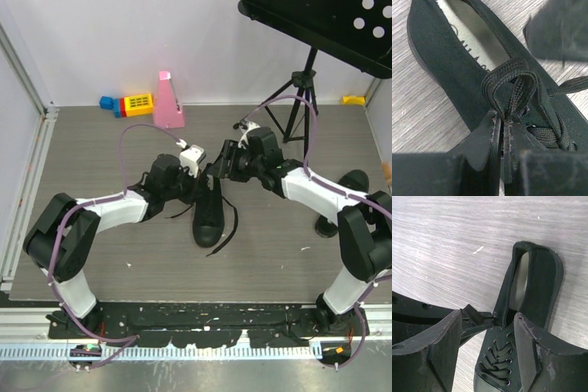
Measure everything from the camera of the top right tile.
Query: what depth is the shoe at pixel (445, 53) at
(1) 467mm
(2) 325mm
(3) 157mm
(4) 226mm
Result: 3
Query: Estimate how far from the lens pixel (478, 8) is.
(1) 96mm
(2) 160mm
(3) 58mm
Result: 2
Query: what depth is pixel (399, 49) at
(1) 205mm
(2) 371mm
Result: 1
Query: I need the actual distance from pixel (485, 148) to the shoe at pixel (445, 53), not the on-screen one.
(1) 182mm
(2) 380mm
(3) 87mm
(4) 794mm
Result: 3
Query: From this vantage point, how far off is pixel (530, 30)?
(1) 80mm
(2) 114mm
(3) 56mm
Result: 1
